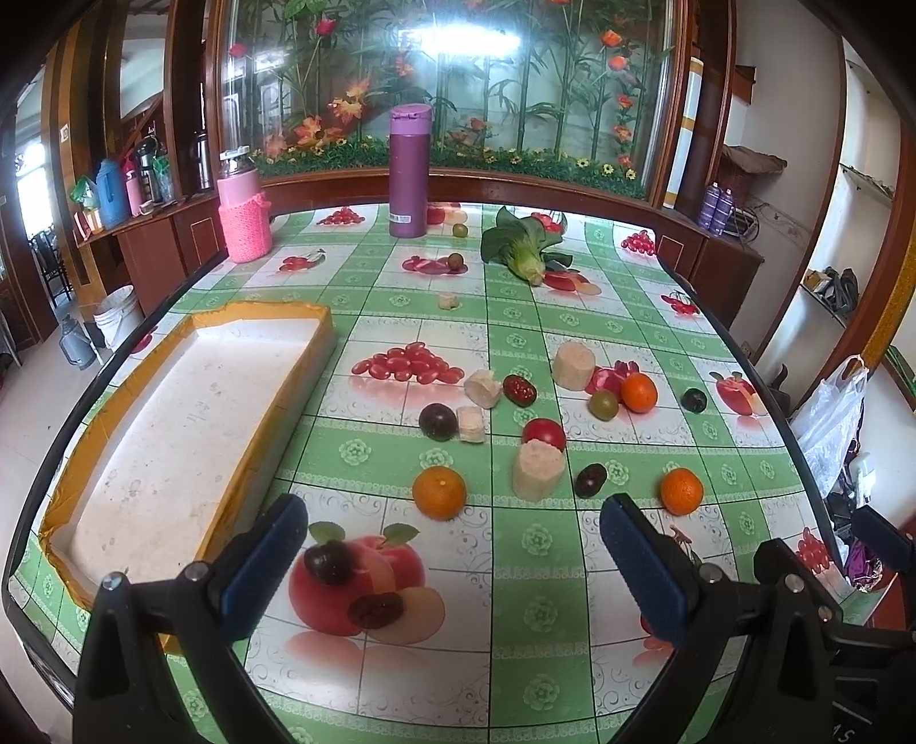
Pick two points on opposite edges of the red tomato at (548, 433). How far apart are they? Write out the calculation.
Physical size ≈ 3.1 cm
Edges: (523, 427), (565, 437)
Size in the image = √((565 - 523)² + (437 - 427)²) = 43 px
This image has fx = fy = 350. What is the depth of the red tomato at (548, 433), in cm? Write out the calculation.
Distance = focal length · physical size / size in the image = 350 · 3.1 / 43 = 25.2 cm
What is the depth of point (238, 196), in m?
0.38
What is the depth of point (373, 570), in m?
0.18
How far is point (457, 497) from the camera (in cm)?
19.9
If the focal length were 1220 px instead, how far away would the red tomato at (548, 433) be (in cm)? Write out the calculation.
Distance = focal length · physical size / size in the image = 1220 · 3.1 / 43 = 88.0 cm
